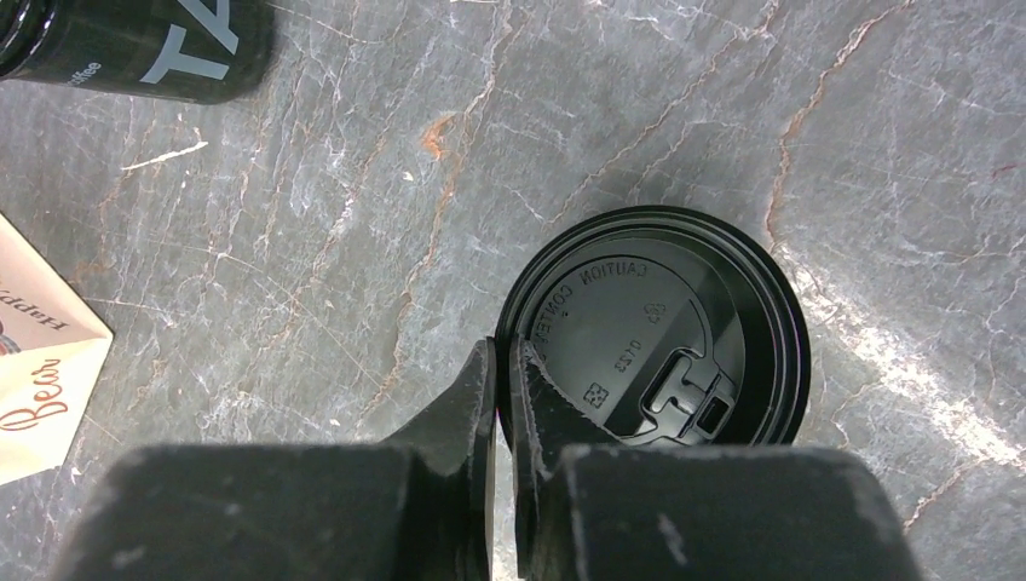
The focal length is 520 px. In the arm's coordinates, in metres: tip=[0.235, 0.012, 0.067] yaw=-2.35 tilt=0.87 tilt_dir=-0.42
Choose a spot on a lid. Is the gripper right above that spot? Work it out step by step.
Lid: pixel (653, 303)
Going straight down, the gripper lands at: (566, 322)
Offset right in the picture ≈ 0.039 m
Offset up in the picture ≈ 0.013 m
Picture right, in the arm's axes = (cos(yaw), sin(yaw)) = (cos(-2.35), sin(-2.35)) = (-0.703, -0.711)
Picture up, in the arm's axes = (-sin(yaw), cos(yaw)) = (0.711, -0.703)
Move = offset right · picture right + offset up · picture up = 0.039 · (-0.703, -0.711) + 0.013 · (0.711, -0.703) = (-0.018, -0.037) m
New position = tip + move = (0.235, 0.012) + (-0.018, -0.037) = (0.217, -0.025) m
Length of the move = √((-0.018)² + (-0.037)²) = 0.041 m
Lined up (within 0.02 m)? 0.041 ≥ 0.02, so no
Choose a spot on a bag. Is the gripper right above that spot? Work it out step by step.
Bag: pixel (55, 338)
Going straight down, the gripper lands at: (566, 322)
Offset right in the picture ≈ -0.281 m
Offset up in the picture ≈ -0.020 m
Picture right, in the arm's axes = (cos(yaw), sin(yaw)) = (cos(-2.35), sin(-2.35)) = (-0.703, -0.711)
Picture up, in the arm's axes = (-sin(yaw), cos(yaw)) = (0.711, -0.703)
Move = offset right · picture right + offset up · picture up = -0.281 · (-0.703, -0.711) + (-0.020) · (0.711, -0.703) = (0.183, 0.214) m
New position = tip + move = (0.235, 0.012) + (0.183, 0.214) = (0.418, 0.226) m
Length of the move = √(0.183² + 0.214²) = 0.282 m
Lined up (within 0.02 m)? 0.282 ≥ 0.02, so no
